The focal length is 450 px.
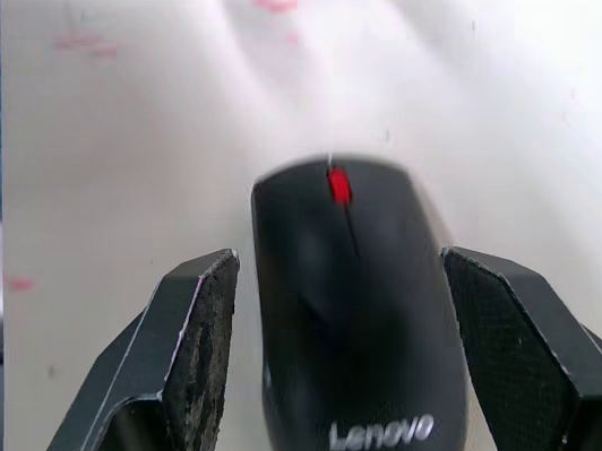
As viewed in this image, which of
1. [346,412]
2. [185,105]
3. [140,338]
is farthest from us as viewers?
[185,105]

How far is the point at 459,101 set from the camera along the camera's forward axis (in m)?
0.202

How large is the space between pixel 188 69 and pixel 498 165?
14.3 cm

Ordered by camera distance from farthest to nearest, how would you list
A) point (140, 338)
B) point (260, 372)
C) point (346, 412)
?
point (260, 372), point (346, 412), point (140, 338)

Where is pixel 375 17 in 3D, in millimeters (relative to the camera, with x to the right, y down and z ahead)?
(38, -106, 226)

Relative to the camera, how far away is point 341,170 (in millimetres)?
148

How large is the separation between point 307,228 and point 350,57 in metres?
0.118

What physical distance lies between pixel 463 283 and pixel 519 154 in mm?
114

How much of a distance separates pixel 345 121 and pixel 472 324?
0.121 metres

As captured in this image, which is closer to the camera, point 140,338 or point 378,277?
point 140,338

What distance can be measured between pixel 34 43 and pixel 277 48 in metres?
0.113

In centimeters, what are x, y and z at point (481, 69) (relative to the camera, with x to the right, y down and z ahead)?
(8.6, -7.5, 21.2)

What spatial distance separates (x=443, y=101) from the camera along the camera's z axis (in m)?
0.202

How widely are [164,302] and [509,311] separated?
0.183ft

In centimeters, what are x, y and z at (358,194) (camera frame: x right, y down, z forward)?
(1.8, -0.9, 13.6)

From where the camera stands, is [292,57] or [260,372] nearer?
[260,372]

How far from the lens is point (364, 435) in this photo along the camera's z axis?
0.109 m

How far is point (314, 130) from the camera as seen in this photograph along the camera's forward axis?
0.625 feet

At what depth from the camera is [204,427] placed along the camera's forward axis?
0.071m

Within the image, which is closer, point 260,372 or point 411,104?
point 260,372

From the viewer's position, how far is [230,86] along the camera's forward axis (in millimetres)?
199

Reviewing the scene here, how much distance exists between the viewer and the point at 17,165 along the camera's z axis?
0.174 m

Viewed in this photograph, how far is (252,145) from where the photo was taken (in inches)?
7.28
